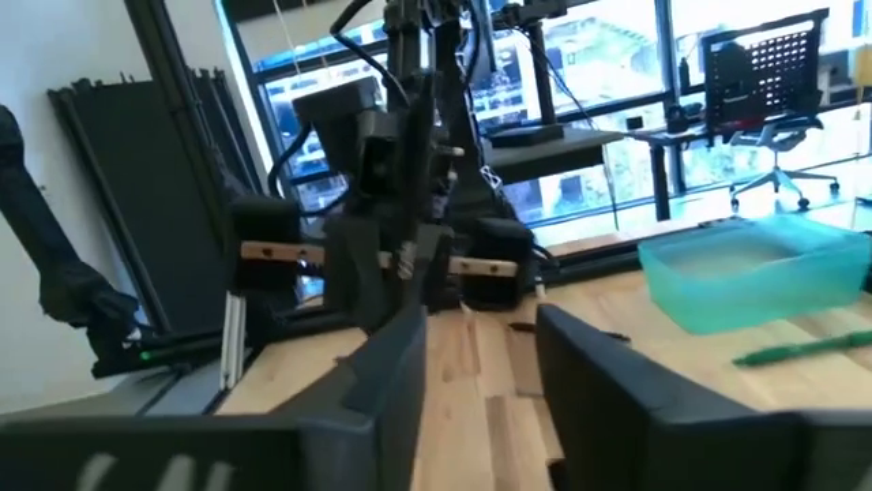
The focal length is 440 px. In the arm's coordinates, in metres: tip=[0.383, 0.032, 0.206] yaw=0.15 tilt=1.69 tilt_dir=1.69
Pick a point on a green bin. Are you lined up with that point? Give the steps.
Green bin: pixel (743, 273)
Where the gripper would land if lowered straight down: below the image
Gap right in the image ≈ 0.260 m
Gap up in the image ≈ 0.306 m
Image right, in the arm's axes = (cos(yaw), sin(yaw)) = (cos(0.15), sin(0.15)) = (0.989, 0.149)
Image up, in the arm's axes = (-sin(yaw), cos(yaw)) = (-0.149, 0.989)
Move = gap right × image right + gap up × image up = 0.260 × (0.989, 0.149) + 0.306 × (-0.149, 0.989) = (0.212, 0.341) m
Goal = tip + move = (0.383, 0.032) + (0.212, 0.341) = (0.595, 0.373) m
Length of the move = √(0.212² + 0.341²) = 0.402 m
Lined up (within 0.02 m)? 0.402 ≥ 0.02, so no
